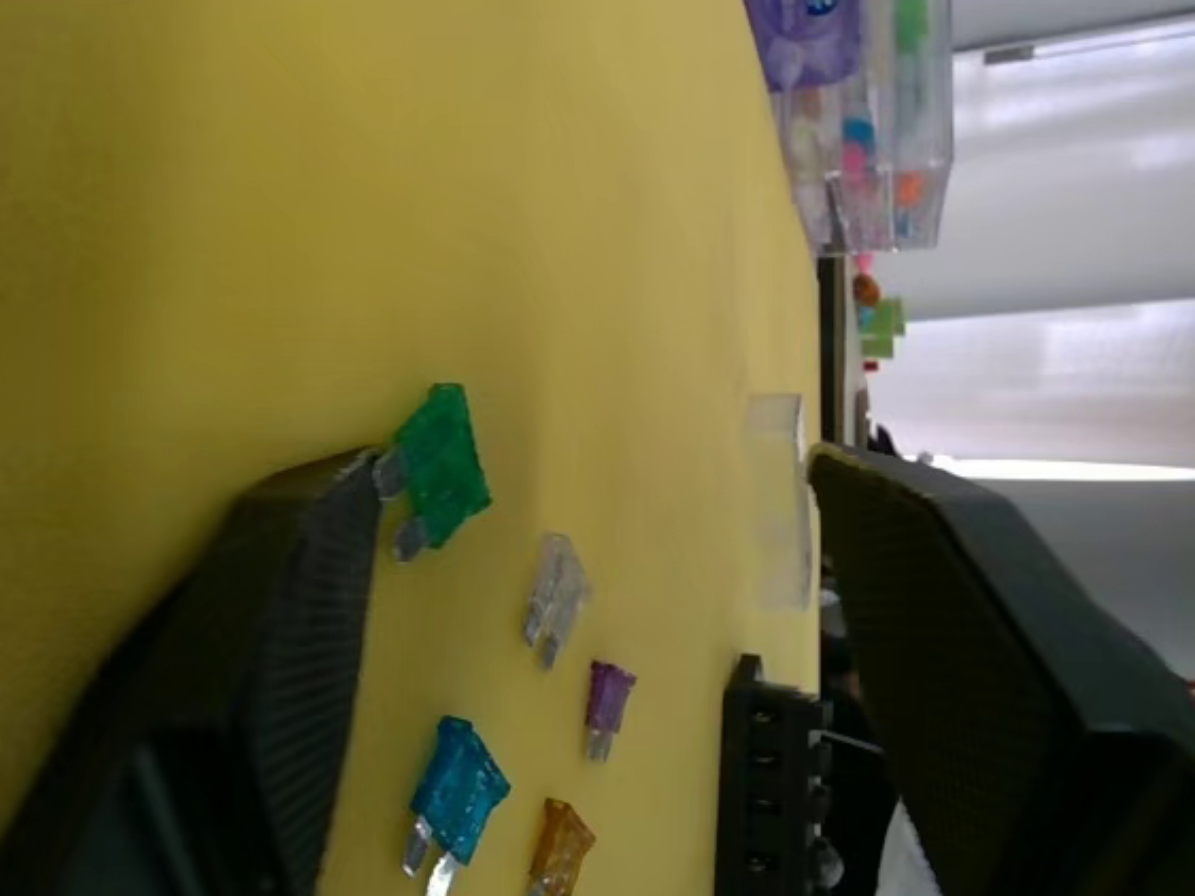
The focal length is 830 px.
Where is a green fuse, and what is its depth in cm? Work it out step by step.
Pixel: (430, 462)
Endpoints: (414, 414), (446, 539)
Apparent span = sqrt((446 - 414)^2 + (539 - 414)^2) = 129 px
True span ≈ 1.8 cm
Depth = focal length * true span / apparent span = 830 * 1.8 / 129 = 11.6 cm
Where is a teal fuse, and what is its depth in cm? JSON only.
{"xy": [464, 786], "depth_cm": 11.1}
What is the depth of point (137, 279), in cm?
7.1
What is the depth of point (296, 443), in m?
0.088
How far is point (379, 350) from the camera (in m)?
0.103
